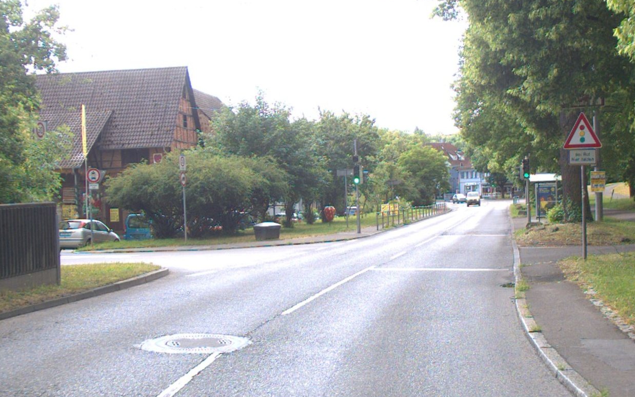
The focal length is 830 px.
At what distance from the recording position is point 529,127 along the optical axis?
20438mm

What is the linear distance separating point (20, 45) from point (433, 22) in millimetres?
20079

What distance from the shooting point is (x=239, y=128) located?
44.0 metres

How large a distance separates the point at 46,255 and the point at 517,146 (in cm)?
3220

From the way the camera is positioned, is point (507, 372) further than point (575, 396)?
Yes

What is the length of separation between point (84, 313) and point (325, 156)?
42578 mm

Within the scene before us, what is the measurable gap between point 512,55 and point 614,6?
639 cm

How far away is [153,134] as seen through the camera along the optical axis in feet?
188

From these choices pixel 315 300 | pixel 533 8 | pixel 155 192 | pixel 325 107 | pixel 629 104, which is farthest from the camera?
pixel 325 107

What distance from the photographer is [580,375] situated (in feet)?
23.3

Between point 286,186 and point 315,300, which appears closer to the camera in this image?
point 315,300

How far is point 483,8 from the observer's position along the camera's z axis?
1556 cm

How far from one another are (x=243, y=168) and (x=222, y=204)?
532 cm

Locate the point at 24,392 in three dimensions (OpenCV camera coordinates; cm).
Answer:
(-231, 146, 661)

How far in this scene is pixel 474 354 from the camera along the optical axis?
8532 mm

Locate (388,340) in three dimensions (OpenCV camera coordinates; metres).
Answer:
(0.79, 1.52, 9.26)

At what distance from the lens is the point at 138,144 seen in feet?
186

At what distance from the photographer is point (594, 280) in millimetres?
13813

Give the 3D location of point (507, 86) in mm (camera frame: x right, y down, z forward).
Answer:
(3971, -2229, 17212)

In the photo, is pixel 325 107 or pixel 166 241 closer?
pixel 166 241

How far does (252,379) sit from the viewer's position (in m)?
7.13

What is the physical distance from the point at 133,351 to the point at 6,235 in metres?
4.07

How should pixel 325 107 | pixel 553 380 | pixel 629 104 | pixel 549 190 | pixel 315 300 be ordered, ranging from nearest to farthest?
1. pixel 553 380
2. pixel 315 300
3. pixel 629 104
4. pixel 549 190
5. pixel 325 107
